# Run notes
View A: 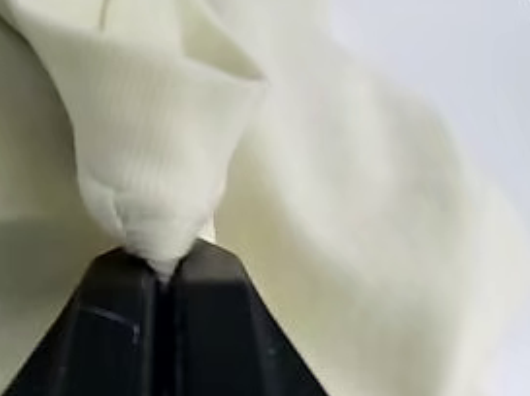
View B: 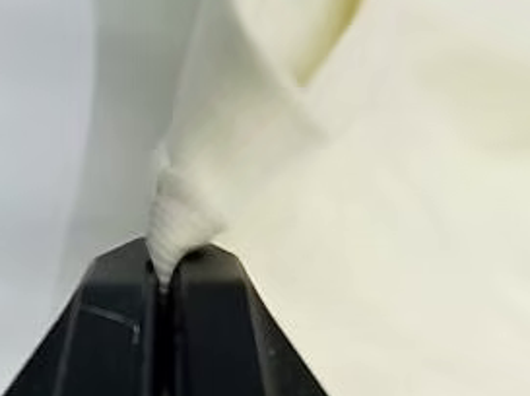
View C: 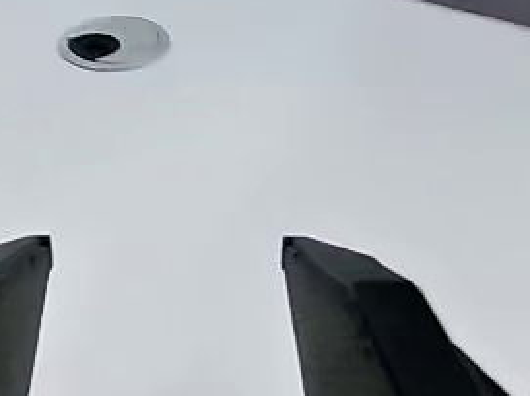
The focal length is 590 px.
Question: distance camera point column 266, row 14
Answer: 35.5 centimeters

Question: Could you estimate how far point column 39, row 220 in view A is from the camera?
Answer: 10.0 centimeters

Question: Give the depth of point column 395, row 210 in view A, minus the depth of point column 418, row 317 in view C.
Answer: 7.0 centimeters

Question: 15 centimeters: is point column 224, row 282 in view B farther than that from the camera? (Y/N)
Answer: N

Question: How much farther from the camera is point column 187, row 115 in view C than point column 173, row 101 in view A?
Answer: 18.8 centimeters

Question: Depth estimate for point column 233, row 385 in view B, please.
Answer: 6.2 centimeters

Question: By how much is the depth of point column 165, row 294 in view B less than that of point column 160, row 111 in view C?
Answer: 19.6 centimeters

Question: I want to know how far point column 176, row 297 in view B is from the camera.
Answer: 7.4 centimeters

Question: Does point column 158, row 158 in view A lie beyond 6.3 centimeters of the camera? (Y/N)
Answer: Y

